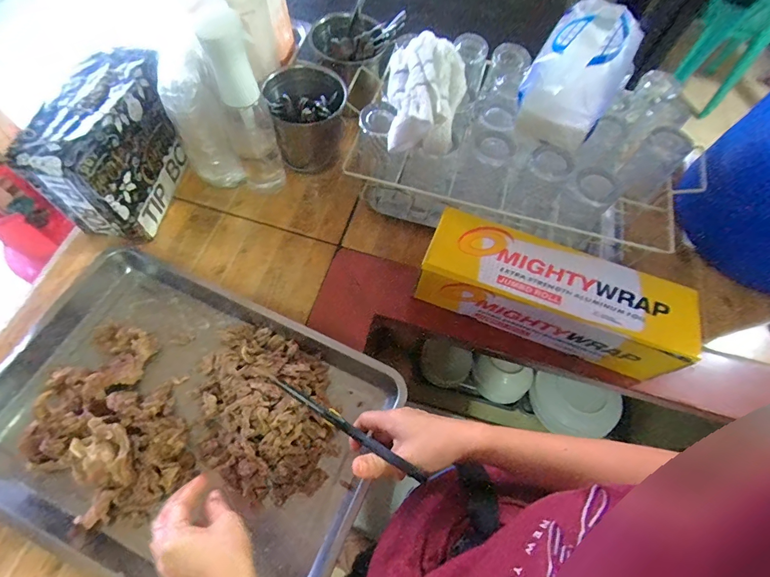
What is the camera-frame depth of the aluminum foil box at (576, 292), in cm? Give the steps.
Edge pixels: (424, 253), (701, 346)
Real size across the view ~ 42.9 cm
Apparent size = sqrt((701 - 424)**2 + (346 - 253)**2) = 292 px
Focal length ~ 390 px
Depth = focal length * real size / apparent size = 390 * 42.9 / 292 = 57.3 cm
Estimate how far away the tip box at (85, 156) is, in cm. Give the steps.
Edge pixels: (155, 52), (35, 189)
Real size across the view ~ 28.0 cm
Apparent size = sqrt((155 - 35)**2 + (189 - 52)**2) = 182 px
Depth = focal length * real size / apparent size = 390 * 28.0 / 182 = 60.0 cm
